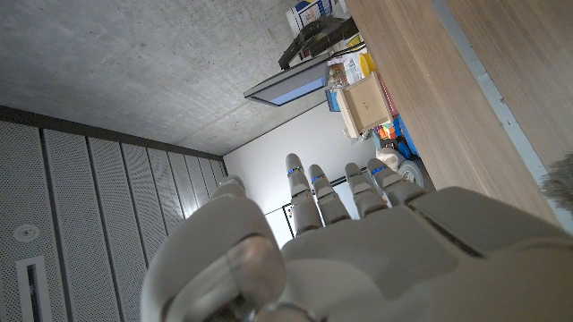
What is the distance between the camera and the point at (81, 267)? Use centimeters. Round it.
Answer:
103 centimeters.
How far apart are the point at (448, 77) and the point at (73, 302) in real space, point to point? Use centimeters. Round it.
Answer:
160 centimeters.
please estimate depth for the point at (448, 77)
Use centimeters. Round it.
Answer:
28 centimeters.
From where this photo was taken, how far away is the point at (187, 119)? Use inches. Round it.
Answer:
66 inches.
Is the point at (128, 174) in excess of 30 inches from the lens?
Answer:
Yes.
